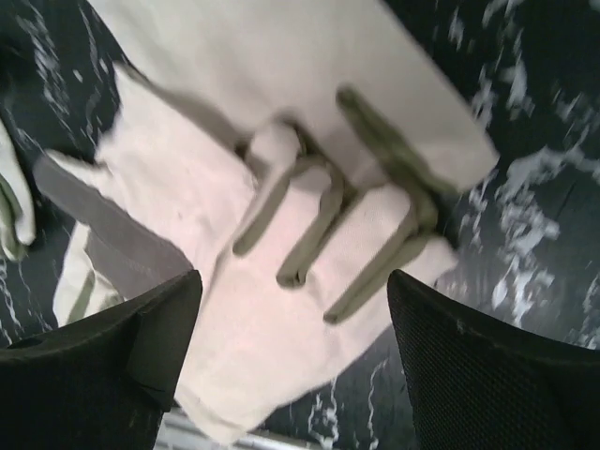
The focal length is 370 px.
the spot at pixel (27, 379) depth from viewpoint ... 5 cm
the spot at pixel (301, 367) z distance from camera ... 25 cm
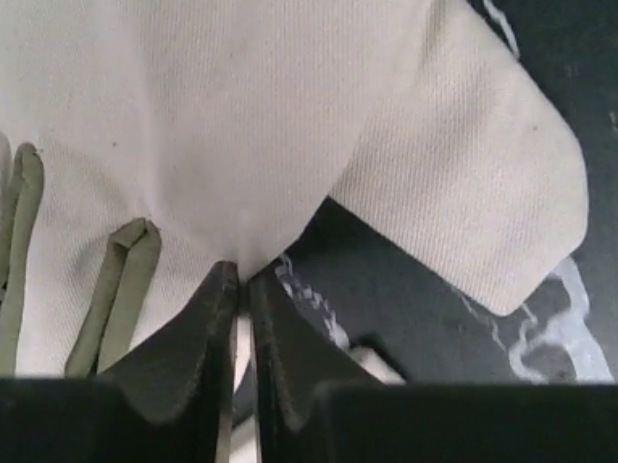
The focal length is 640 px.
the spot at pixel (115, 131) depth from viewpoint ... 15 cm
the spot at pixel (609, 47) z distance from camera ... 12 cm
